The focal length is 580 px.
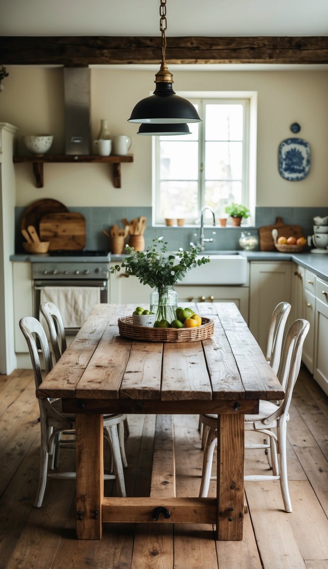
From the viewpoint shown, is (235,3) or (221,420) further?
(235,3)

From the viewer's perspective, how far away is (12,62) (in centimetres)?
489

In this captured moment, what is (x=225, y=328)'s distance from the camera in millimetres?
3186

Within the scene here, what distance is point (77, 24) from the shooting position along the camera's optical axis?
4465 mm

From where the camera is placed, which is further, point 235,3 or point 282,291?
point 282,291

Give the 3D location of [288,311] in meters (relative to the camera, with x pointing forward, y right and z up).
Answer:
(3.11, 0.67, -0.15)

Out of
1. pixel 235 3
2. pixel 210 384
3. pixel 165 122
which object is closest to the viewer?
pixel 210 384

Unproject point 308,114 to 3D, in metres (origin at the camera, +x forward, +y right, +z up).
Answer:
(5.40, 1.35, 1.58)

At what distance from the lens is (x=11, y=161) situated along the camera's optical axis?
5172 mm

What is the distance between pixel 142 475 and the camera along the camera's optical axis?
310 cm

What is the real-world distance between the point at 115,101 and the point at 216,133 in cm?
103

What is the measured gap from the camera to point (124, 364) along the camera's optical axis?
2.51 meters

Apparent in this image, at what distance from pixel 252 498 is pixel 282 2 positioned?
322cm

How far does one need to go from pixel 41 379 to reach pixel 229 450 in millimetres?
983

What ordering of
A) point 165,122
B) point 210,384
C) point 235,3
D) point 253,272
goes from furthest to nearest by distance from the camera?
1. point 253,272
2. point 235,3
3. point 165,122
4. point 210,384

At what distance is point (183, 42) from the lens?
477cm

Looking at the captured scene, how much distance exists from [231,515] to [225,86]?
4058 mm

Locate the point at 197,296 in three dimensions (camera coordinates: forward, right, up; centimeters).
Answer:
(506, 29, -10)

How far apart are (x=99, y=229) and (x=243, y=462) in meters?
3.49

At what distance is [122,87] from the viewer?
532 centimetres

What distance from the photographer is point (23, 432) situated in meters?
3.67

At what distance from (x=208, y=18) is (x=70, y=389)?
10.7 feet

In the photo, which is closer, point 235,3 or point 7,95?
point 235,3
